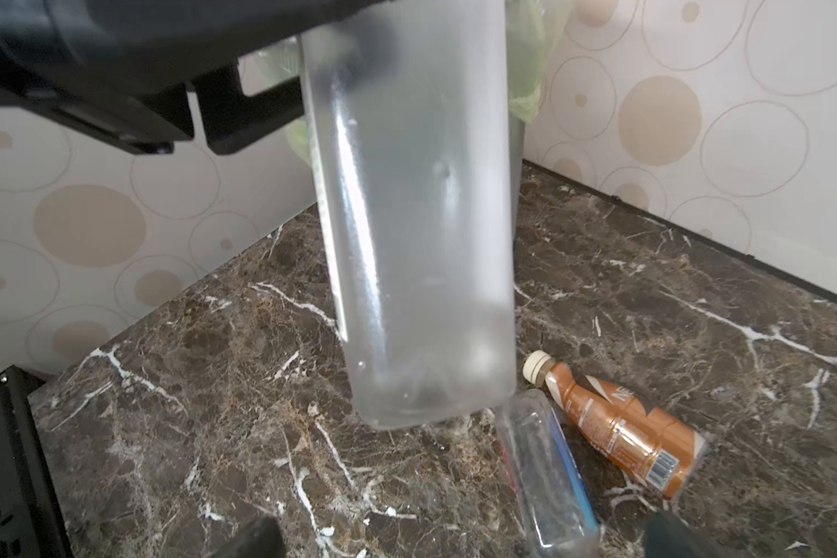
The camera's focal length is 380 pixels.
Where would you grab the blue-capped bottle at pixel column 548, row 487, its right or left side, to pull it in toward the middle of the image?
Left.
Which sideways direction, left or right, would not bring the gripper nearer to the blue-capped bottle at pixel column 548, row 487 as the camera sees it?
Left.
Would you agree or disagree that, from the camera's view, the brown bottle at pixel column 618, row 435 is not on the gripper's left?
Agree.
